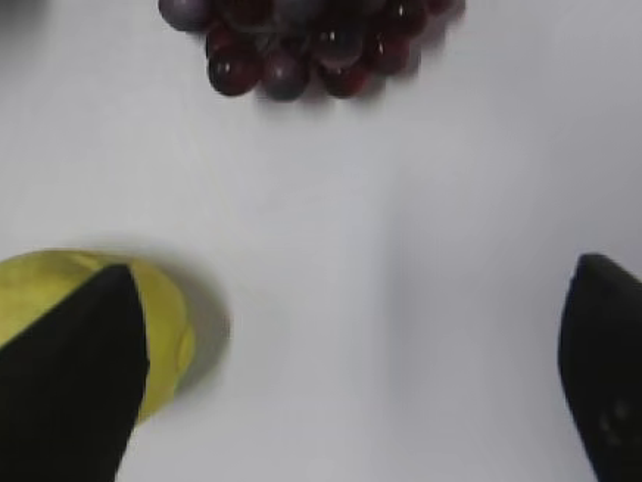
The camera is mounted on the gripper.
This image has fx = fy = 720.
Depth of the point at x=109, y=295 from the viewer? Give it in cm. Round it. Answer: 11 centimetres
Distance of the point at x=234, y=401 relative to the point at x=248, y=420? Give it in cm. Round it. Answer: 1 centimetre
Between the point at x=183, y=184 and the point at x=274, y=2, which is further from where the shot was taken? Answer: the point at x=183, y=184
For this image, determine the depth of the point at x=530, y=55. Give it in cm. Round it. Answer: 28 centimetres
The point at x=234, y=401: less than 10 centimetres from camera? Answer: no
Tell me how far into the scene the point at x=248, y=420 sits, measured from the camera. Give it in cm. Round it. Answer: 30 centimetres
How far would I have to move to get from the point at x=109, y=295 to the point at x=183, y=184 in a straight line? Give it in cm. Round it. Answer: 19 centimetres
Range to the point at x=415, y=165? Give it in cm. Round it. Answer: 28 centimetres
